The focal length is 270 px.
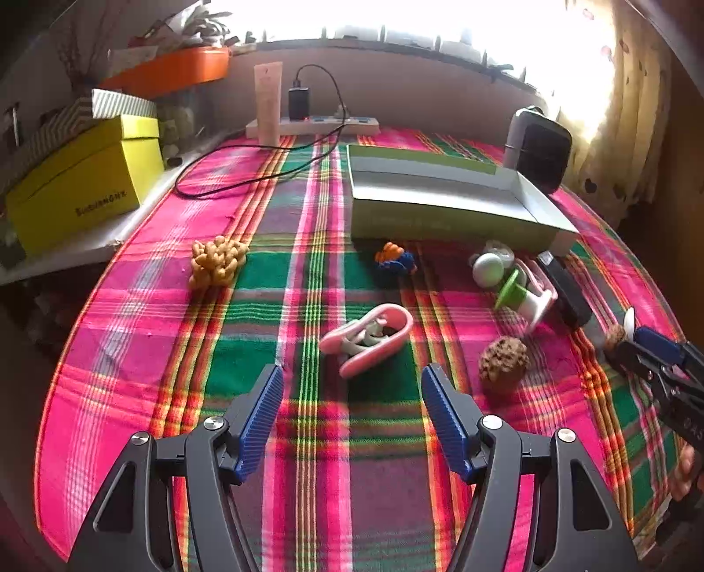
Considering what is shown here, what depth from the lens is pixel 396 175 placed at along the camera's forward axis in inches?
12.01

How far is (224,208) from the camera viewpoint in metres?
0.24

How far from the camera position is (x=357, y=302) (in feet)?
0.56

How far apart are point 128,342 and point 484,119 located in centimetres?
83.2

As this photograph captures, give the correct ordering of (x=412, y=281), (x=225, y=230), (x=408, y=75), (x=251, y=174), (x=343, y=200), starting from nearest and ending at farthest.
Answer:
1. (x=412, y=281)
2. (x=225, y=230)
3. (x=343, y=200)
4. (x=251, y=174)
5. (x=408, y=75)

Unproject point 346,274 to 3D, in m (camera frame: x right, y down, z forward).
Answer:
(-0.004, -0.017, 0.187)

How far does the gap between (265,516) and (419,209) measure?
0.701 ft

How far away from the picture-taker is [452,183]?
12.07 inches

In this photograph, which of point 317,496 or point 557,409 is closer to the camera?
point 317,496

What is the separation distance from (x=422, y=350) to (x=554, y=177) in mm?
412

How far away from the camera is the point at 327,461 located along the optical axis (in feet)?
0.35

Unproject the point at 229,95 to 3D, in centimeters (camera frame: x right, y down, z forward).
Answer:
(-29.1, -48.1, 45.8)

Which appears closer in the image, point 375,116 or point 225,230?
point 225,230

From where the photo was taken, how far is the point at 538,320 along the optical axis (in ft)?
0.46

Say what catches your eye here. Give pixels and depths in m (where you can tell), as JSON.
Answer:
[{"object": "yellow knotted ball", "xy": [218, 262], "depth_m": 0.161}, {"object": "walnut", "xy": [503, 363], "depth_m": 0.118}, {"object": "yellow box", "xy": [84, 185]}, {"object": "pink clip-like case", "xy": [368, 339], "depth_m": 0.138}, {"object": "power strip", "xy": [313, 126], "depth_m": 0.426}, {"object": "small blue-orange toy", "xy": [394, 260], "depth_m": 0.177}]

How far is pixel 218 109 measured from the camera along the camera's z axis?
473 millimetres

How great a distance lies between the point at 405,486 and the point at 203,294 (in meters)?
0.17

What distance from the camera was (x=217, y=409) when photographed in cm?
11.7
